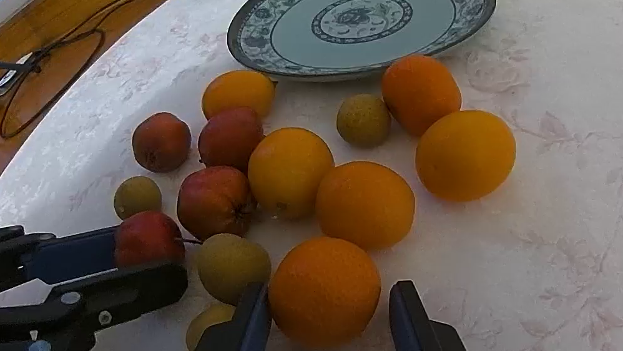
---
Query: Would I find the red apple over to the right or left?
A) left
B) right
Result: A) left
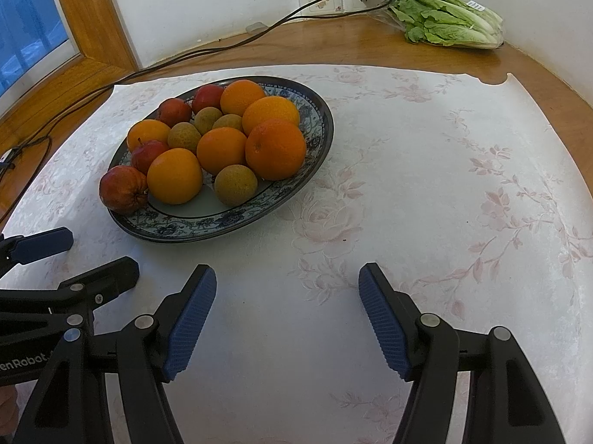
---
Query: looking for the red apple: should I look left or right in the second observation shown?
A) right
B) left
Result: B) left
